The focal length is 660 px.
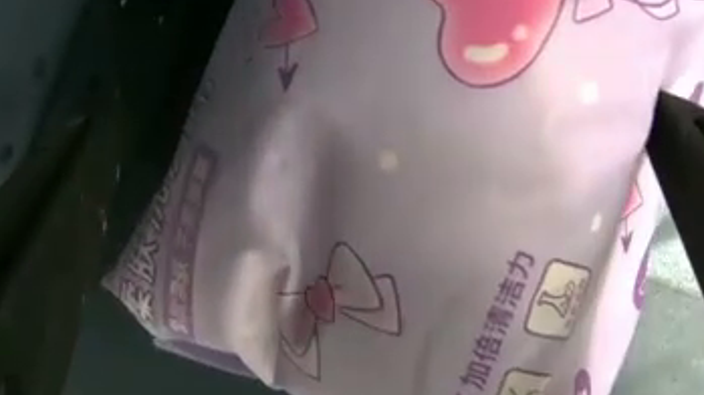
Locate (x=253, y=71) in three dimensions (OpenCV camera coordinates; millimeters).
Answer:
(-20, -25, 129)

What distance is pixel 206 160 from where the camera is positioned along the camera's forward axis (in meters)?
0.134

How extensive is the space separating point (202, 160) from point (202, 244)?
0.017 metres

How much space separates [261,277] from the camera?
0.430ft

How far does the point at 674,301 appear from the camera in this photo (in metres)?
0.203

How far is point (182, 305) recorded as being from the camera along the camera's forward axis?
0.138 meters

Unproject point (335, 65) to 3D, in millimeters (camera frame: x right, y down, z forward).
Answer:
(-3, -24, 117)

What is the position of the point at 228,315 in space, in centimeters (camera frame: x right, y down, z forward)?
(-2.4, 2.3, 13.1)

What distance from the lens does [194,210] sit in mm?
135

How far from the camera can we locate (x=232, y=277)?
0.128m

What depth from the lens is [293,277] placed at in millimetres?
130

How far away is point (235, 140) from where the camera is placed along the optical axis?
5.09 inches

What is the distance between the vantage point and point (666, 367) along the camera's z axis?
0.206 metres
